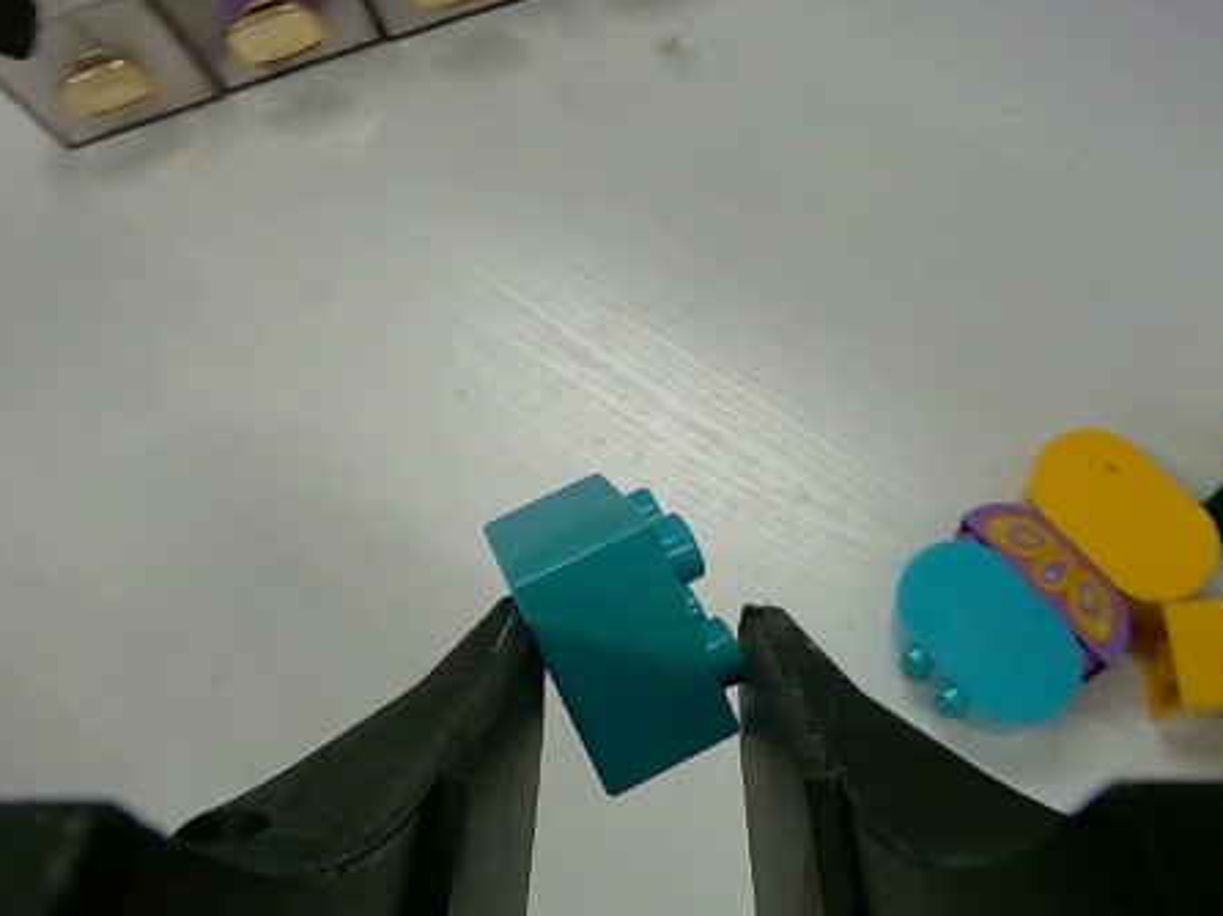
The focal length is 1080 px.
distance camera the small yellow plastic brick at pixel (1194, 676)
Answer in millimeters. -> ~314 mm
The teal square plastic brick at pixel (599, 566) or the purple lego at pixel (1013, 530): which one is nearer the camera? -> The teal square plastic brick
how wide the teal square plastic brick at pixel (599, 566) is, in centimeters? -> ~2.0 cm
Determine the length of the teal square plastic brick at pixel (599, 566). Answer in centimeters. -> ~3.9 cm
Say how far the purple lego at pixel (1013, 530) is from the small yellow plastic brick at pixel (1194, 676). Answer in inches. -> ~2.6 in
